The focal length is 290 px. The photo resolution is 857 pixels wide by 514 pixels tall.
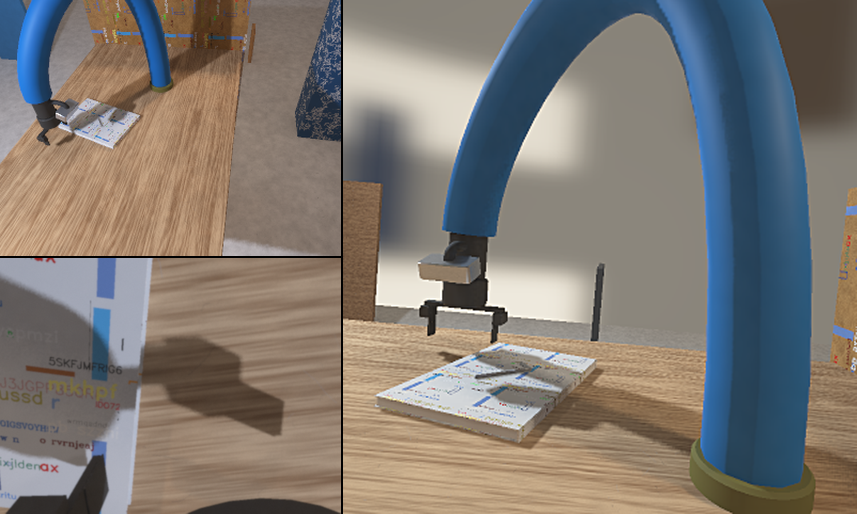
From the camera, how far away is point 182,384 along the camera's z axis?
0.121 metres

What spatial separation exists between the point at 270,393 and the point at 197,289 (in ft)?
0.173

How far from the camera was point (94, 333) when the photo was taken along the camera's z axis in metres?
0.105

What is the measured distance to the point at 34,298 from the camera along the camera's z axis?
4.04 inches

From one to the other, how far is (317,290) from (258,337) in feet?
0.090

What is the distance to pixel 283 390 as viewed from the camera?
11.9 centimetres

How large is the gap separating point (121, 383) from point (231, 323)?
0.048 metres

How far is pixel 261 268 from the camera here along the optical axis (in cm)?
10.4

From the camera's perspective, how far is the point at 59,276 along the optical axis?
3.92 inches

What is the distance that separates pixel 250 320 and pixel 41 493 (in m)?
0.115

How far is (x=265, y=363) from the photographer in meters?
0.116

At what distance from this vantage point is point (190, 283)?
108 millimetres

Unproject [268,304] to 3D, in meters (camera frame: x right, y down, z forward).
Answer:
(0.037, -0.031, 0.108)

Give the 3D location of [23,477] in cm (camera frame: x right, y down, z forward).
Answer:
(-6.3, 3.9, 12.8)

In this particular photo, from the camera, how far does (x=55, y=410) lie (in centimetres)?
11.6

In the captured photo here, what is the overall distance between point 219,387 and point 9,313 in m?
0.083

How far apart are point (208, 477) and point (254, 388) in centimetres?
4.8

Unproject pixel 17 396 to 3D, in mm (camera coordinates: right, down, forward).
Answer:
(-59, 4, 115)
